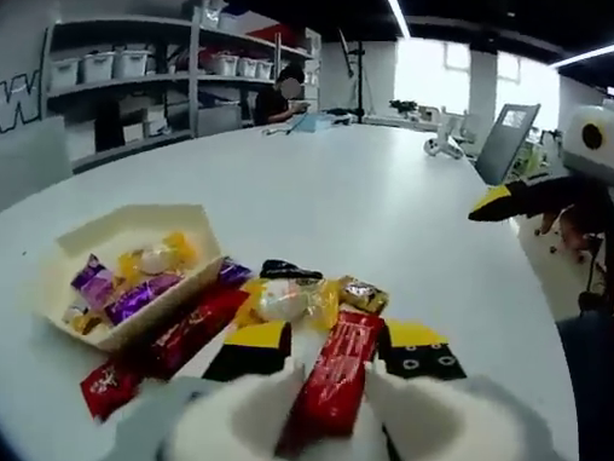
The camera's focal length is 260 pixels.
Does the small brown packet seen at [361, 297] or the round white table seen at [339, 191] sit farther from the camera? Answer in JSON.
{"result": "round white table"}
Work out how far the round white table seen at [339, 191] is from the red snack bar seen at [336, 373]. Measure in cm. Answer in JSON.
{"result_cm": 31.4}
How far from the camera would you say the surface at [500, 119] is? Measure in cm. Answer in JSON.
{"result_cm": 83.4}
